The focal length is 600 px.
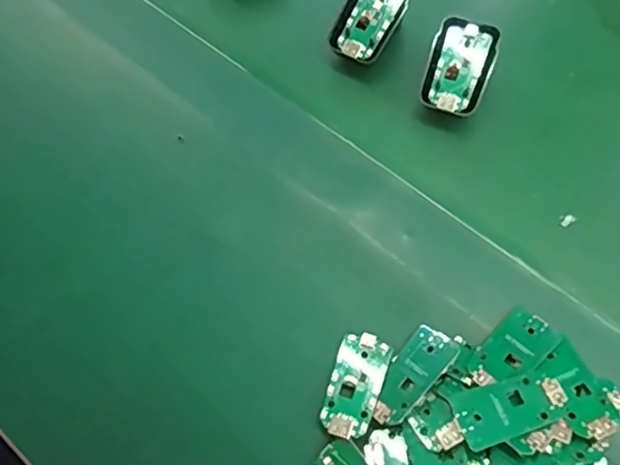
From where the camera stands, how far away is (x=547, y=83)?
44.7cm

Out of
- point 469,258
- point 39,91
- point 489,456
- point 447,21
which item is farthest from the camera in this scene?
point 39,91

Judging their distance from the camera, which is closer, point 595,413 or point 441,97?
point 595,413

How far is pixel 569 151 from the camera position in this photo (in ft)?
1.40

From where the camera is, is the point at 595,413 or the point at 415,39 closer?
the point at 595,413

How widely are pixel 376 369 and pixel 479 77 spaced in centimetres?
22.0

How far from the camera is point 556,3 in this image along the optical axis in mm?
474

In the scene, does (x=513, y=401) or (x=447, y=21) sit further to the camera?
(x=447, y=21)

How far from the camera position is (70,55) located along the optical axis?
0.55 meters

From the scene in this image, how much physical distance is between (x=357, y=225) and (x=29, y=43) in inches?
14.39

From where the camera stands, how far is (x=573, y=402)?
1.117 feet

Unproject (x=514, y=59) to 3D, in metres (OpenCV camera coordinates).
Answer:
(0.155, -0.131, 0.452)

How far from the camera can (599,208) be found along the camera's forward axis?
0.41 m

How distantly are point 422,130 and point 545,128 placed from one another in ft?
0.29

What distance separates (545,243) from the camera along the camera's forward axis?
40.7cm

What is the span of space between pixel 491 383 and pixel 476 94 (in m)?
0.20

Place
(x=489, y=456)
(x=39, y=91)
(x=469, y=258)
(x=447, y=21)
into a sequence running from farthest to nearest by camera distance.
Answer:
(x=39, y=91)
(x=447, y=21)
(x=469, y=258)
(x=489, y=456)

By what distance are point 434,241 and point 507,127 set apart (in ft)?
0.36

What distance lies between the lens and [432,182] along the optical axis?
431mm

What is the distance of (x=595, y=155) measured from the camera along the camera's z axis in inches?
16.76

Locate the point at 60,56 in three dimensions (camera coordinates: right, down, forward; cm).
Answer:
(-23.1, -16.3, 55.2)

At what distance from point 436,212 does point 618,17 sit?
0.755 ft

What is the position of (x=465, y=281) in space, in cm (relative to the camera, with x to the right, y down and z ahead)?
(10.1, 3.1, 38.6)
